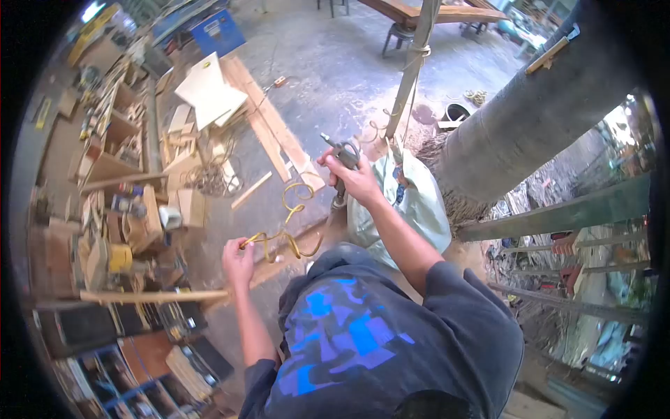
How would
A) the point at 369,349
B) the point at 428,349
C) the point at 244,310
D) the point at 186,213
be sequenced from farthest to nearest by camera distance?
the point at 186,213
the point at 244,310
the point at 369,349
the point at 428,349

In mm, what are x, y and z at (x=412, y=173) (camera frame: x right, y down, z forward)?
(416, -253, 1117)

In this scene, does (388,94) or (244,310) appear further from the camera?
(388,94)

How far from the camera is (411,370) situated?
0.559ft

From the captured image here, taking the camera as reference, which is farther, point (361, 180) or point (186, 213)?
point (186, 213)

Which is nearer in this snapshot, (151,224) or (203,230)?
(151,224)

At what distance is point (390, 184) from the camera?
1.030 m

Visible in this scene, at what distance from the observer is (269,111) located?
5.935ft

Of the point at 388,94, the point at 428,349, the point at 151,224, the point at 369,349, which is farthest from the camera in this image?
the point at 388,94

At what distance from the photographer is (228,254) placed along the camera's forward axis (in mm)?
464

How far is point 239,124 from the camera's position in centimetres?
176.2

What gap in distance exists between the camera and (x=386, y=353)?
206 millimetres

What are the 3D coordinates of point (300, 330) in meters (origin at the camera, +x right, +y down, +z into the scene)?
(-0.068, 0.204, 0.355)

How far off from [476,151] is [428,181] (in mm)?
323

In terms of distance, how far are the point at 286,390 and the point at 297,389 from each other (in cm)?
1.9

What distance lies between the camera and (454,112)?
1474 mm

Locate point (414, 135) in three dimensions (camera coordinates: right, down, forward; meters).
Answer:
(0.653, -0.717, 1.640)

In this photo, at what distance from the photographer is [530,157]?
627 millimetres

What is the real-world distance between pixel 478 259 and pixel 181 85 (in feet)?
12.704

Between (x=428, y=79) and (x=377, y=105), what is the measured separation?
78.4cm

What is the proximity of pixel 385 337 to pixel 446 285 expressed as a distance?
12.7 centimetres

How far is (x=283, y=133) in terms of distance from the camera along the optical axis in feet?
5.641

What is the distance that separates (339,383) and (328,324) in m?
0.129
